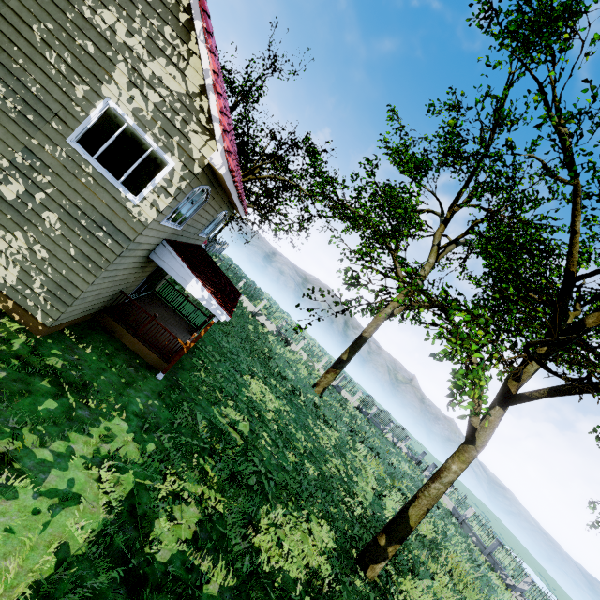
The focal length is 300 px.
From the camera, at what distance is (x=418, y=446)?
218ft

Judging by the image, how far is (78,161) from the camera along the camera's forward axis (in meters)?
7.03

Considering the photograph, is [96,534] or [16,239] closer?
[96,534]

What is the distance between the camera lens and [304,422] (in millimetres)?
18234

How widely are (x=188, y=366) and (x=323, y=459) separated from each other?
877 cm

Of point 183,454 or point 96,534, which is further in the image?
point 183,454

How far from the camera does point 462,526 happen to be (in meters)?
29.5

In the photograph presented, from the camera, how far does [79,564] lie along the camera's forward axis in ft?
15.2

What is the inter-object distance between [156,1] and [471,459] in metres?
16.2

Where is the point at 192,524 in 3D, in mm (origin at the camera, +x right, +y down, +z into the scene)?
(-2405, 5031, 6723)

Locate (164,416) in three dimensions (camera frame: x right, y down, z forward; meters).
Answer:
(-3.99, 3.43, 8.83)

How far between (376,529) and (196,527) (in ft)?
34.6

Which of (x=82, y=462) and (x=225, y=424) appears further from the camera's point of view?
(x=225, y=424)

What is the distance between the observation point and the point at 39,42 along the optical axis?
6.60 metres

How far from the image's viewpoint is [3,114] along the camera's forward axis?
264 inches

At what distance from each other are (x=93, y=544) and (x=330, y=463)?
1323 centimetres

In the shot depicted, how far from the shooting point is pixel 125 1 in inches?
263

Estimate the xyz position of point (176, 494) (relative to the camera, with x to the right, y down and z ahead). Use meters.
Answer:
(-2.89, 4.55, 7.02)

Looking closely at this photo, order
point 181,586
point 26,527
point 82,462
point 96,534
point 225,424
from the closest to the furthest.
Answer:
point 26,527, point 96,534, point 181,586, point 82,462, point 225,424

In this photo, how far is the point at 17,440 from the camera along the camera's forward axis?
17.5 ft

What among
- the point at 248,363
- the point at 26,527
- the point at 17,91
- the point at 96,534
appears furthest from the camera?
the point at 248,363

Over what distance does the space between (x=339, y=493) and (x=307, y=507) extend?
3.84 meters

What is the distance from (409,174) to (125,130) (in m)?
17.3
